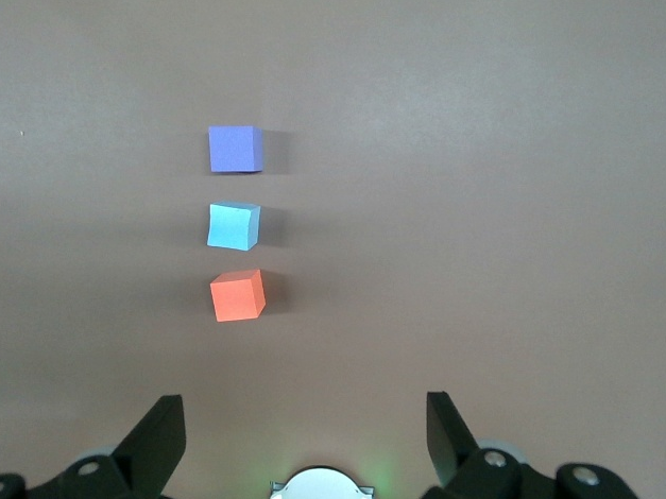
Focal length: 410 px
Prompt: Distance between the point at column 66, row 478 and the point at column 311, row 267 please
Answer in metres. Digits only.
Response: 0.551

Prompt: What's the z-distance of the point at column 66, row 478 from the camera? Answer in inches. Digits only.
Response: 3.9

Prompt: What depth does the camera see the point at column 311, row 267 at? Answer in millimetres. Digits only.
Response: 648

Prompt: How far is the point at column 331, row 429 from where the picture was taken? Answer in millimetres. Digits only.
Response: 712

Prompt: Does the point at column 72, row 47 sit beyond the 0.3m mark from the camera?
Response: yep

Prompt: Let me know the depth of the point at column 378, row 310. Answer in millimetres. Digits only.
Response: 659

